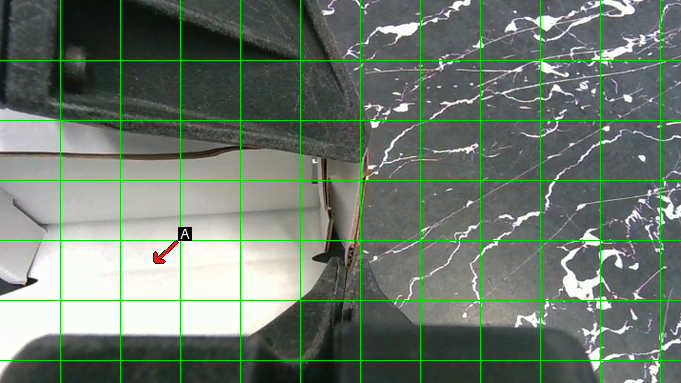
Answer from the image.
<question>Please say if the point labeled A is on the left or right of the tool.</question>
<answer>left</answer>
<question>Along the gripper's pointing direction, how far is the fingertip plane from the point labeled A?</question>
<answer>approximately 1.7 cm</answer>
